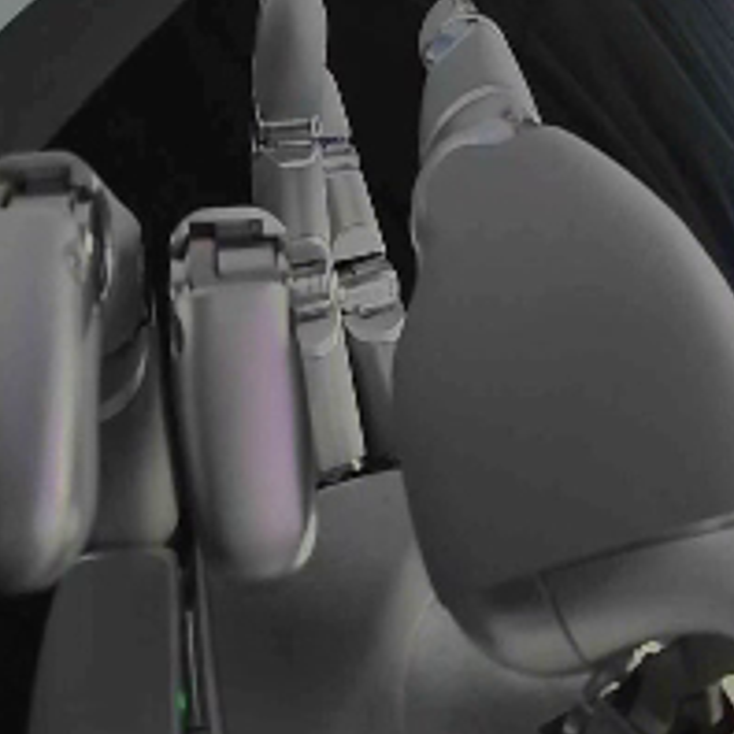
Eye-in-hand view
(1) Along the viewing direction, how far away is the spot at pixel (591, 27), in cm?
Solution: It's 96.7 cm away.
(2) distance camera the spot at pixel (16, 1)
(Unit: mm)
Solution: Close to 156 mm.
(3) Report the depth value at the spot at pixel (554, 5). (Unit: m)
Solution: Looks like 0.908 m.
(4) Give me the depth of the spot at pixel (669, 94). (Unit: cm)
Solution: Looks like 111.0 cm.
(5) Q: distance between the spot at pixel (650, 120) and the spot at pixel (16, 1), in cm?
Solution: It comes to 126.5 cm.
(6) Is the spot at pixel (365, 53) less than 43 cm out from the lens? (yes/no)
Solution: no
